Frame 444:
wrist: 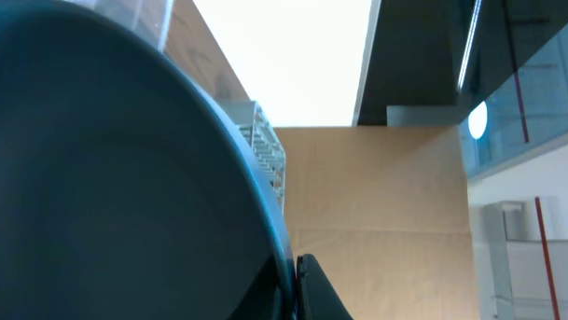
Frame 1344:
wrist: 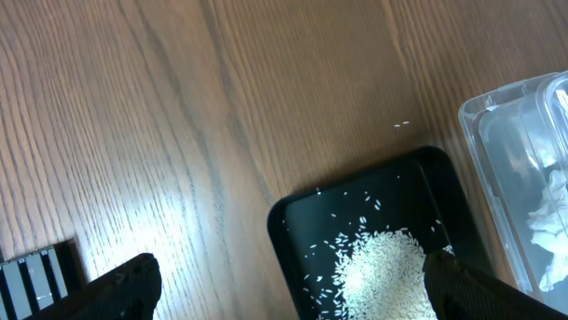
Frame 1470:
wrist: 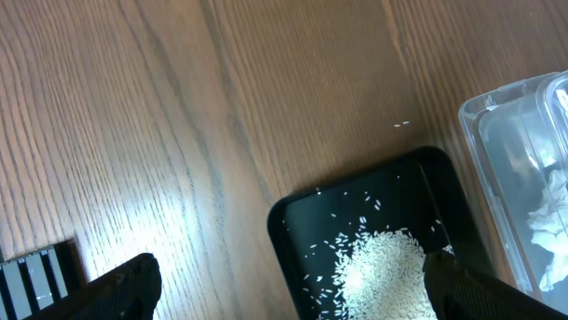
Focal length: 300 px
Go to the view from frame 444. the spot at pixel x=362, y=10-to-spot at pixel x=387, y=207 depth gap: 33.5 cm.
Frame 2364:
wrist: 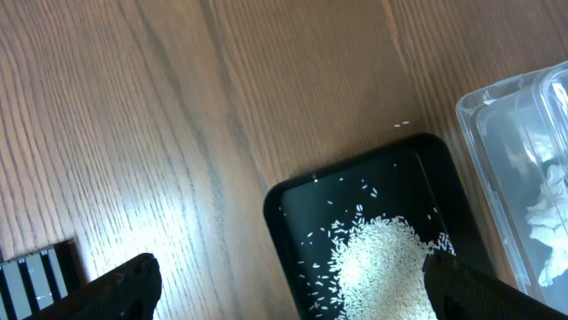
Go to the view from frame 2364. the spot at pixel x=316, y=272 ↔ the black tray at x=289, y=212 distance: 6.8 cm.
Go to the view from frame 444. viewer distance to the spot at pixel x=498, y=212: 275.3 cm.
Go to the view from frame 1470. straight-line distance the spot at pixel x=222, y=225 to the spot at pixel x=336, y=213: 11.8 cm.
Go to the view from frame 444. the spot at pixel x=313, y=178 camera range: 121.2 cm.
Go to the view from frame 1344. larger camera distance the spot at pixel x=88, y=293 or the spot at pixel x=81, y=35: The spot at pixel x=81, y=35.
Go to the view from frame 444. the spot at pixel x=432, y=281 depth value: 103.5 cm.
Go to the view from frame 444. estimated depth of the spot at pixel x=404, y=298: 103.7 cm.
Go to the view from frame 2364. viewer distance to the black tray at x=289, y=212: 31.2 cm.
